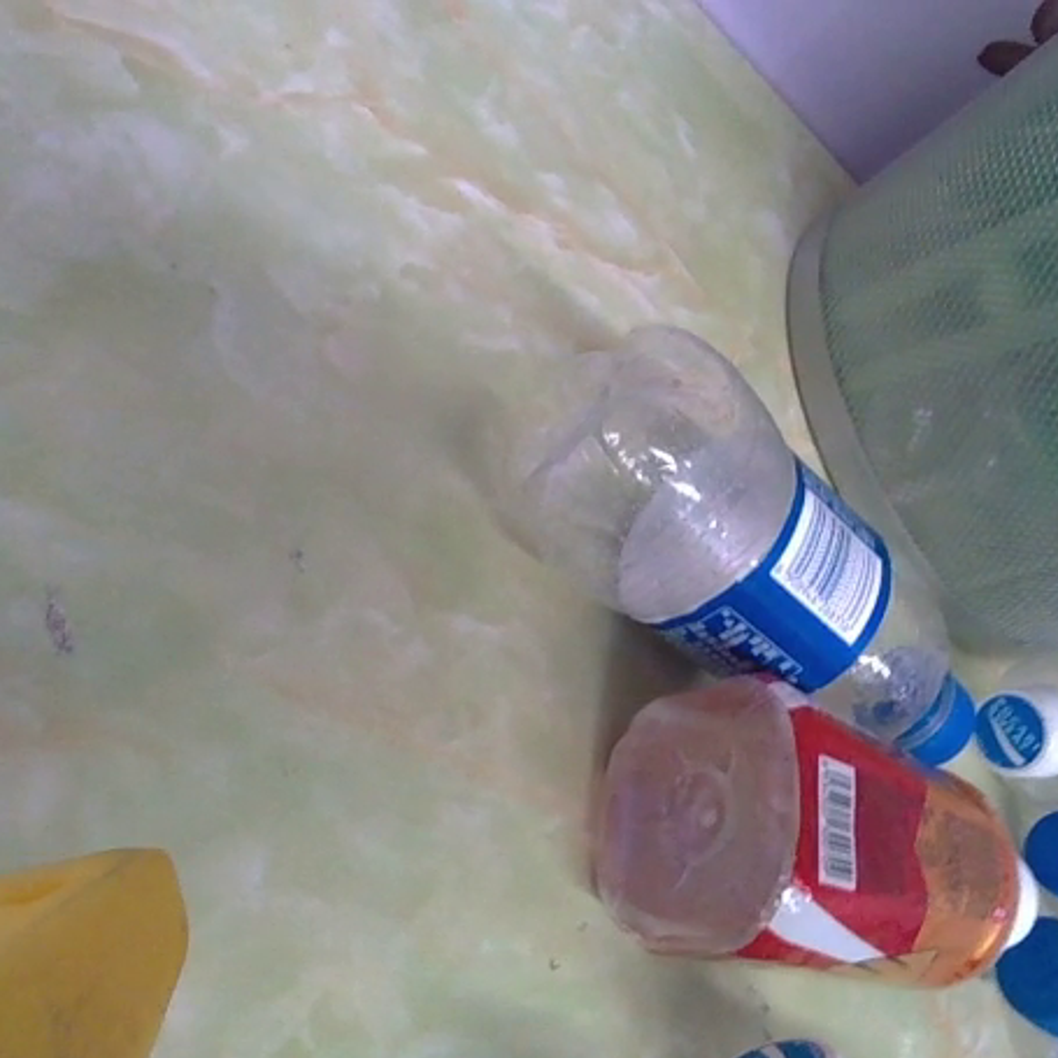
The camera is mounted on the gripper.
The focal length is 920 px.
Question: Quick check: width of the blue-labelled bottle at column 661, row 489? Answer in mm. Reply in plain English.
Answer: A gripper closing on the blue-labelled bottle at column 661, row 489 needs an opening of about 52 mm.

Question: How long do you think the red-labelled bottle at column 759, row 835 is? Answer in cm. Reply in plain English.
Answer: Lengthwise, the red-labelled bottle at column 759, row 835 comes in at around 10.4 cm.

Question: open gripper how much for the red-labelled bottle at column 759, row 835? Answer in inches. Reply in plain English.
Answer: The real-world width of the red-labelled bottle at column 759, row 835 is close to 1.9 in.

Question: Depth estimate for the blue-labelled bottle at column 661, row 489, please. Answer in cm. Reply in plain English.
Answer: In camera coordinates, the blue-labelled bottle at column 661, row 489 has a depth of 19.2 cm.

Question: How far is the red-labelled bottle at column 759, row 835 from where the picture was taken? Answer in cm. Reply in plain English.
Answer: From the viewpoint of this photo, the red-labelled bottle at column 759, row 835 is 18.0 cm away.

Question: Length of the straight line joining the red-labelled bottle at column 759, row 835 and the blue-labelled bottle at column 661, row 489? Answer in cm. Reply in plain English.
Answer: The red-labelled bottle at column 759, row 835 and the blue-labelled bottle at column 661, row 489 are 7.3 cm apart.

